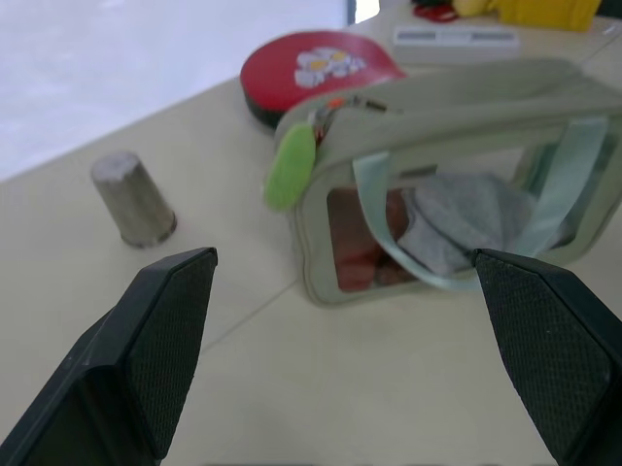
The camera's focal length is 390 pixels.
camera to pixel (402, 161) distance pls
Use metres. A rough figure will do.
Maybe 0.24 m.
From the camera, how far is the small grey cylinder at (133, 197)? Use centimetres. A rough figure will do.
The depth is 37 cm.
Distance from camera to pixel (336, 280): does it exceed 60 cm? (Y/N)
N
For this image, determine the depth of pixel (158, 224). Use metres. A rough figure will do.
It's about 0.40 m away.
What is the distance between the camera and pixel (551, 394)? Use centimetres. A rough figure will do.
Approximately 7 cm.
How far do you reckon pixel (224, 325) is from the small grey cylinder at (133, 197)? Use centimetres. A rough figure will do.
16 cm or so.
